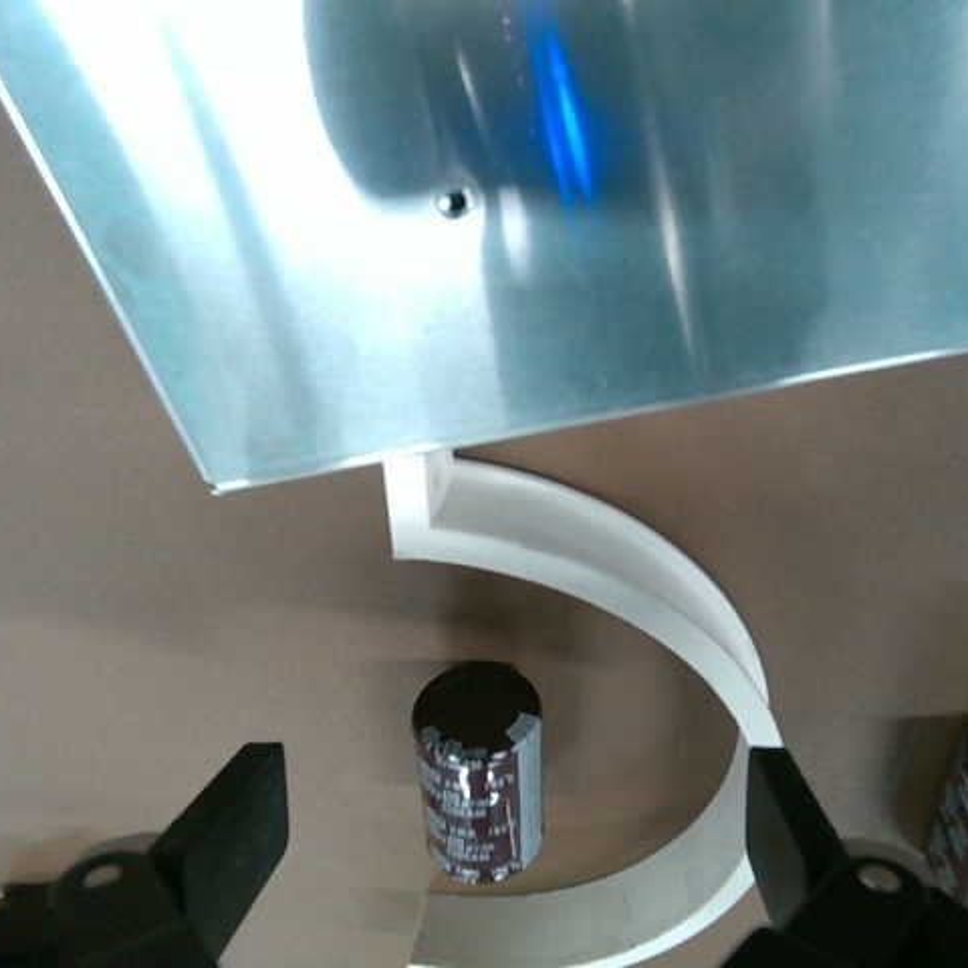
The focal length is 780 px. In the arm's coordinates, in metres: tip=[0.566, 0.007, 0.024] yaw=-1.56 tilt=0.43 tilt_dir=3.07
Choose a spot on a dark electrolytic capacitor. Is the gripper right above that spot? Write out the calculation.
Dark electrolytic capacitor: at (474, 779)
Spot straight below the gripper: (520, 748)
Gap right in the picture ≈ -0.010 m
Gap up in the picture ≈ -0.004 m
Picture right, in the arm's axes = (cos(yaw), sin(yaw)) = (cos(-1.56), sin(-1.56)) = (0.011, -1.000)
Picture up, in the arm's axes = (-sin(yaw), cos(yaw)) = (1.000, 0.011)
Move = gap right × picture right + gap up × picture up = -0.010 × (0.011, -1.000) + (-0.004) × (1.000, 0.011) = (-0.004, 0.010) m
New position = tip + move = (0.566, 0.007) + (-0.004, 0.010) = (0.562, 0.017) m
Distance to move = √((-0.004)² + 0.010²) = 0.011 m
Lined up (within 0.02 m)? 0.011 < 0.02, so yes
